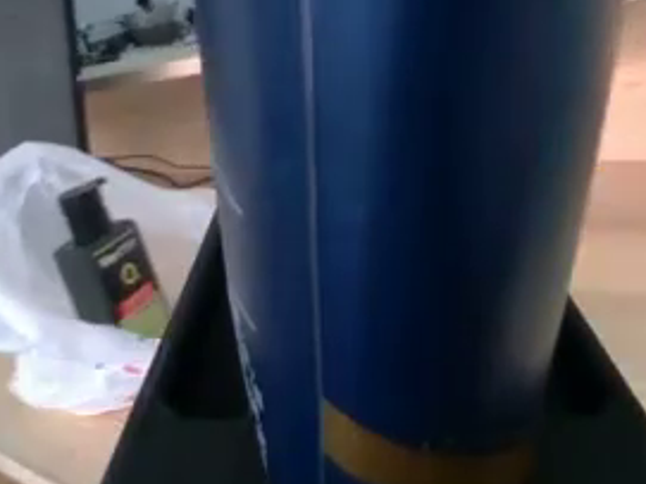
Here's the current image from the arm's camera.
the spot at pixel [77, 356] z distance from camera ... 0.533 m.
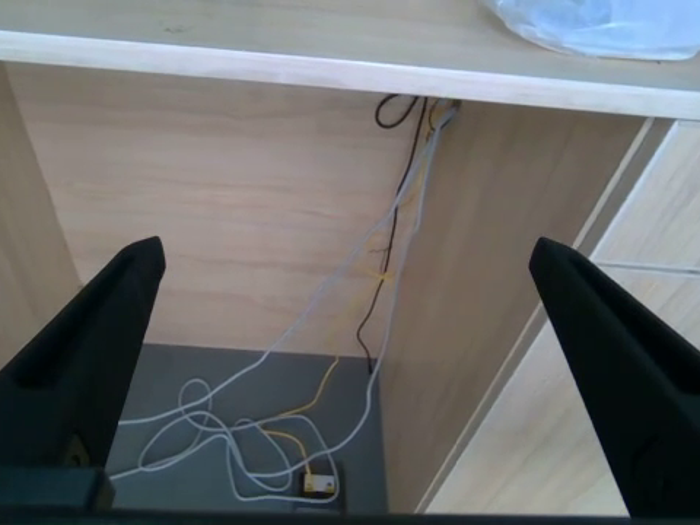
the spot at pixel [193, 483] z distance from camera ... 1.022 m.
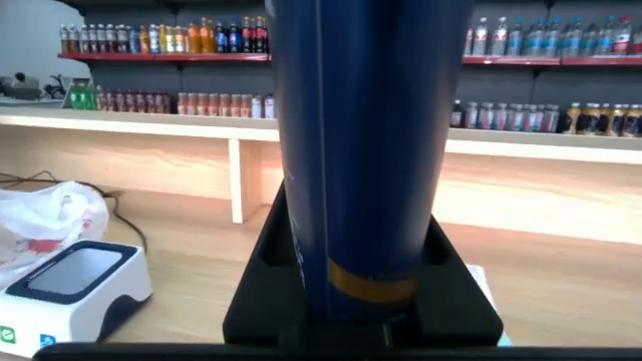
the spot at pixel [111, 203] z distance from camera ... 0.683 m.
